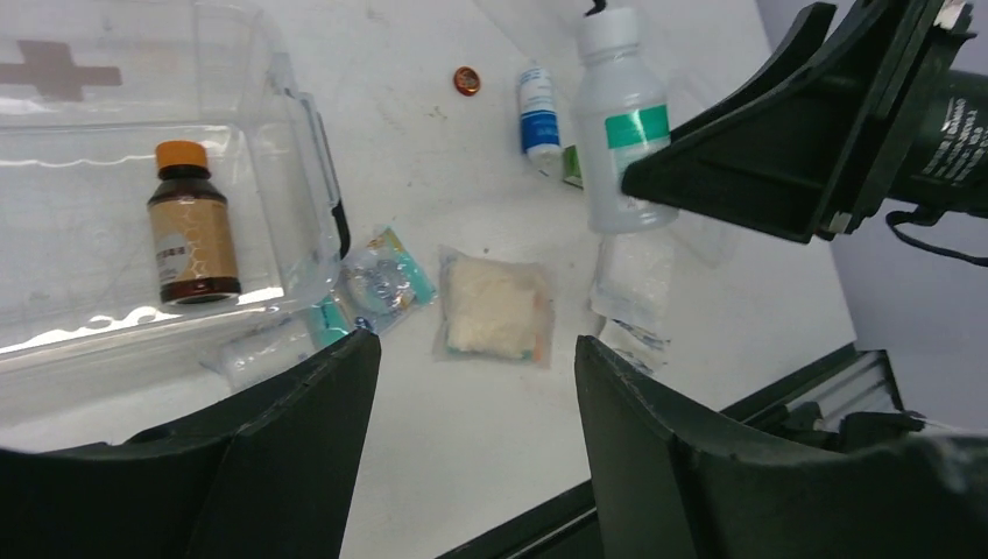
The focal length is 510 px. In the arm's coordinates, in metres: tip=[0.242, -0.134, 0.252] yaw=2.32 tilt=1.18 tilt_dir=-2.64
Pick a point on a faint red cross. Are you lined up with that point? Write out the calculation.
Faint red cross: pixel (49, 70)
Spot straight below the gripper: (311, 376)
Error right in the image: about -0.174 m
Error up in the image: about 0.183 m
Image right, in the arm's axes = (cos(yaw), sin(yaw)) = (cos(2.32), sin(2.32)) = (-0.681, 0.732)
Image up, in the arm's axes = (-sin(yaw), cos(yaw)) = (-0.732, -0.681)
Move = error right * image right + error up * image up = -0.174 * (-0.681, 0.732) + 0.183 * (-0.732, -0.681) = (-0.015, -0.252) m
Target = tip + move = (0.242, -0.134) + (-0.015, -0.252) = (0.227, -0.386) m
Length of the move = sqrt((-0.015)^2 + (-0.252)^2) = 0.252 m
Lined up (within 0.02 m)? 0.252 >= 0.02, so no
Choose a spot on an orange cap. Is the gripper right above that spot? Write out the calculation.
Orange cap: pixel (180, 151)
Spot straight below the gripper: (311, 376)
Error right in the image: about -0.097 m
Error up in the image: about 0.132 m
Image right, in the arm's axes = (cos(yaw), sin(yaw)) = (cos(2.32), sin(2.32)) = (-0.681, 0.732)
Image up, in the arm's axes = (-sin(yaw), cos(yaw)) = (-0.732, -0.681)
Move = error right * image right + error up * image up = -0.097 * (-0.681, 0.732) + 0.132 * (-0.732, -0.681) = (-0.031, -0.161) m
Target = tip + move = (0.242, -0.134) + (-0.031, -0.161) = (0.211, -0.295) m
Length of the move = sqrt((-0.031)^2 + (-0.161)^2) = 0.164 m
Lined up (within 0.02 m)? 0.164 >= 0.02, so no
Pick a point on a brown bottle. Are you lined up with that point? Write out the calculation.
Brown bottle: pixel (186, 204)
Spot straight below the gripper: (311, 376)
Error right in the image: about -0.088 m
Error up in the image: about 0.096 m
Image right, in the arm's axes = (cos(yaw), sin(yaw)) = (cos(2.32), sin(2.32)) = (-0.681, 0.732)
Image up, in the arm's axes = (-sin(yaw), cos(yaw)) = (-0.732, -0.681)
Move = error right * image right + error up * image up = -0.088 * (-0.681, 0.732) + 0.096 * (-0.732, -0.681) = (-0.010, -0.130) m
Target = tip + move = (0.242, -0.134) + (-0.010, -0.130) = (0.232, -0.264) m
Length of the move = sqrt((-0.010)^2 + (-0.130)^2) = 0.130 m
Lined up (within 0.02 m)? 0.130 >= 0.02, so no
